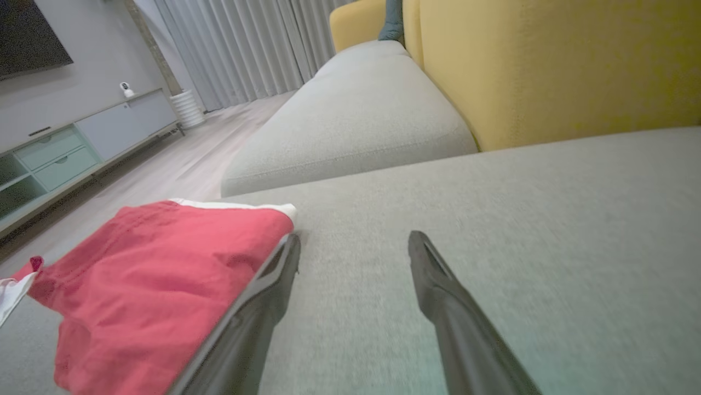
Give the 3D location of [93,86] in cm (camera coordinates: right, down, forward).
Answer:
(-225.3, -116.9, 226.2)

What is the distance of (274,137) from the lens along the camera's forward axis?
636 mm

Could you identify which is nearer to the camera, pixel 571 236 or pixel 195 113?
pixel 571 236

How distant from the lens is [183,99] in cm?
294.6

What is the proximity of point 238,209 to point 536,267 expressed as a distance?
24.0 cm

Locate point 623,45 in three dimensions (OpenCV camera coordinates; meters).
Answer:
(0.351, -0.224, 0.324)

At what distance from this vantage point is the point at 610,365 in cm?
12.2

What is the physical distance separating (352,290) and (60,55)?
3.189 metres

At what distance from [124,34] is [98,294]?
3.735 meters

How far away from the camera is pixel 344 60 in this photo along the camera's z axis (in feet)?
5.116

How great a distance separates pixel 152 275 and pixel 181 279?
0.92 inches

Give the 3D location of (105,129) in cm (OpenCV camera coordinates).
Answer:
(-191.9, -71.0, 204.8)

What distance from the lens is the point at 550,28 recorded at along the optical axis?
1.092ft

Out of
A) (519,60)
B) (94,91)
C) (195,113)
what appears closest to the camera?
(519,60)

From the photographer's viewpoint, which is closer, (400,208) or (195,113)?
(400,208)

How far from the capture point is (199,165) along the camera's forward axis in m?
1.866

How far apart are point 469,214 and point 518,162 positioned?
11.5 cm

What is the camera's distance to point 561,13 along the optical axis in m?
0.321

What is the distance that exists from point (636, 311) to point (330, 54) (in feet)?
12.498

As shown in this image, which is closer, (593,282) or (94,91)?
(593,282)

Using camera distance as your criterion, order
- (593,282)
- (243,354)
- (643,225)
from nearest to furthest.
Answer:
(243,354) → (593,282) → (643,225)

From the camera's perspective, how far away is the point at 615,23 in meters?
0.313

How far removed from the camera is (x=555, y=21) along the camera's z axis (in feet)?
1.073
